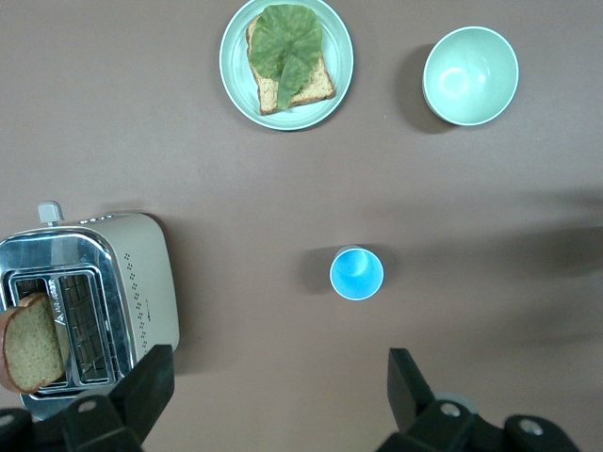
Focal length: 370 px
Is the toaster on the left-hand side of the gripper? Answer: Yes.
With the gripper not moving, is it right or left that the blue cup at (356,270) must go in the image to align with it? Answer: Left.
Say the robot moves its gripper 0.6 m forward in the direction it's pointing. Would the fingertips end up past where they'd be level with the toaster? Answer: Yes.
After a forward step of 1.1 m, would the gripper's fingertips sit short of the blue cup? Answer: No.
